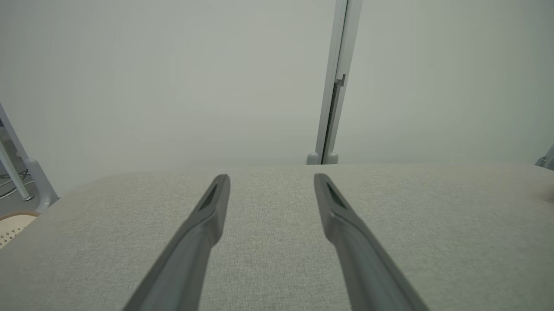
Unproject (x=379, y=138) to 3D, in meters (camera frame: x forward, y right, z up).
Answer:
(0.764, 0.367, 0.092)

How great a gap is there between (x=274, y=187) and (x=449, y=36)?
2.379 ft

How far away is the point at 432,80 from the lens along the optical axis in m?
0.675

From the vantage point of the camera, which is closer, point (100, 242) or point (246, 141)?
point (100, 242)

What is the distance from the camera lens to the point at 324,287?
20.0 cm

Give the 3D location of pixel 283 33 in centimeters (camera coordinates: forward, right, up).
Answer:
(57.6, 1.4, 36.1)

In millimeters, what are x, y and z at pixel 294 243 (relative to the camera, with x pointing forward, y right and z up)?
(245, 19, -92)

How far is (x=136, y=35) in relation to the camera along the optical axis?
54.0cm

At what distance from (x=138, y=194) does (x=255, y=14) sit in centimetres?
51.9

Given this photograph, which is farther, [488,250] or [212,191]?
[488,250]

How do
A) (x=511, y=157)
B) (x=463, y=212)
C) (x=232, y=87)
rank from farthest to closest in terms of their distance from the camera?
(x=511, y=157) > (x=232, y=87) > (x=463, y=212)

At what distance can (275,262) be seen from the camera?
0.223m

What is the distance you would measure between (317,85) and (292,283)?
58.8 cm

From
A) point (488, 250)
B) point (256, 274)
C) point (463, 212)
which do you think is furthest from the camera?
point (463, 212)

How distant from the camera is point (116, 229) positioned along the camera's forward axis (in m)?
0.260

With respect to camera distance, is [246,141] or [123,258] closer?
[123,258]

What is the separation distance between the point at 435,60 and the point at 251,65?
570 mm

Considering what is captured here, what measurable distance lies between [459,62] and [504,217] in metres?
0.594

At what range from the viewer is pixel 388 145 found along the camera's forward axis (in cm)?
78.0

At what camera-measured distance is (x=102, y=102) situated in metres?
0.611

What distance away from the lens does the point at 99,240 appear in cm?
24.5

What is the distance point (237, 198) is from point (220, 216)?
24.3cm

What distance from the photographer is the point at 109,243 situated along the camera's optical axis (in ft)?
0.790
